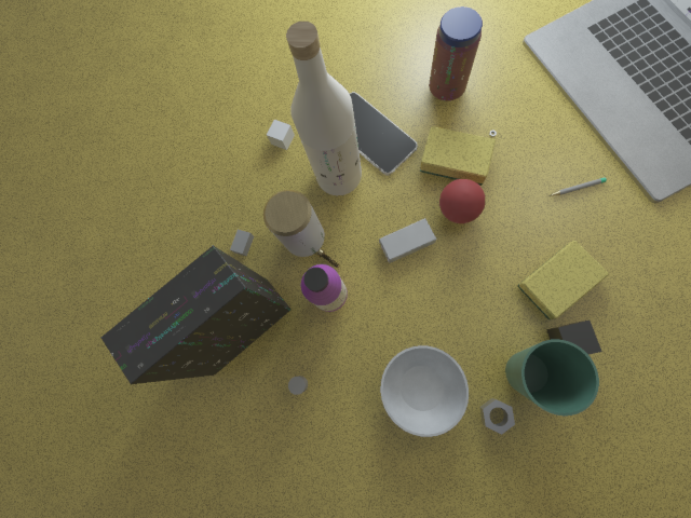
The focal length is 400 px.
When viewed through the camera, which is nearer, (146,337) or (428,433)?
(146,337)

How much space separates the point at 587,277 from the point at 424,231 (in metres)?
0.236

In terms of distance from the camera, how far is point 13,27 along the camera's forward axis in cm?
81.8

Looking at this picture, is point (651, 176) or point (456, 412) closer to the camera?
point (456, 412)

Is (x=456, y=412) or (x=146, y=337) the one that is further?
(x=456, y=412)

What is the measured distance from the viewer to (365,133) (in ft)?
2.200

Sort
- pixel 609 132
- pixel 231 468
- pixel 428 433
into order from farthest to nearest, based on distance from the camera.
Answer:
1. pixel 609 132
2. pixel 231 468
3. pixel 428 433

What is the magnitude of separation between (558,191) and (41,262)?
2.826 ft

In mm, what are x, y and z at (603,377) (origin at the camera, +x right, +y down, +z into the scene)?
(358, 164, 554)

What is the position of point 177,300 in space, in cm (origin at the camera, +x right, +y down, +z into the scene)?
(-17.9, 4.4, 42.4)

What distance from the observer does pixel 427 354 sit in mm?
566

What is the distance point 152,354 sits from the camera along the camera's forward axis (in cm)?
41.3

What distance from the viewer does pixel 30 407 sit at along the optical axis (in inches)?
24.67

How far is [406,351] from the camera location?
55.2 cm

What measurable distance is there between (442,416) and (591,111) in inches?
20.75

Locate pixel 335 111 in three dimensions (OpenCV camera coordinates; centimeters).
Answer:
(-1.2, -17.0, 46.0)

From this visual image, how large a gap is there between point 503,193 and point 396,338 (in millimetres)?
284

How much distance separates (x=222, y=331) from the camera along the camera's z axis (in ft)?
1.571

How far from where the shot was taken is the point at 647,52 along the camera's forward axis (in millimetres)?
648

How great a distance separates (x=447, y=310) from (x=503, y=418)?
165mm

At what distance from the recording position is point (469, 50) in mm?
564

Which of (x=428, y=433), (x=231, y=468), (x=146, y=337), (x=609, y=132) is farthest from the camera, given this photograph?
(x=609, y=132)

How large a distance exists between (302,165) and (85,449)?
1.821 feet
